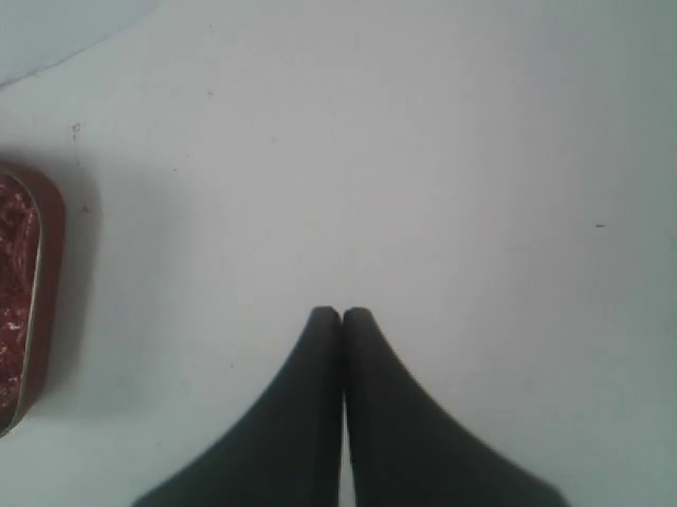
**What distance is there between the spot at pixel column 142, row 327 and the spot at pixel column 643, row 214?
(A) 7.0 inches
(B) 10.0 inches
(C) 5.0 inches**
B

**Could you estimate how far the spot at pixel column 665, row 444 is from the camera?
(A) 11.0 inches
(B) 40.6 inches
(C) 21.1 inches**
A

**How far apart, point to point, are the spot at pixel column 273, row 101 and the spot at pixel column 510, row 304?
(A) 8.5 inches
(B) 6.1 inches**
B

**Find the real distance, not the image one, between the spot at pixel column 665, row 444 and the spot at pixel column 276, row 420.
(A) 6.7 inches
(B) 11.3 inches**
B

**So how far away from us is the spot at pixel column 528, row 431 in this picture?
(A) 15.7 inches
(B) 10.8 inches
(C) 22.8 inches**
B

**Answer this for the image: the spot at pixel column 510, row 304 closer to the camera than the spot at pixel column 276, row 420?
(A) No
(B) Yes**
A

**What's the distance from my viewpoint to the spot at pixel column 142, row 327?
(A) 16.9 inches
(B) 6.2 inches
(C) 10.2 inches**
C

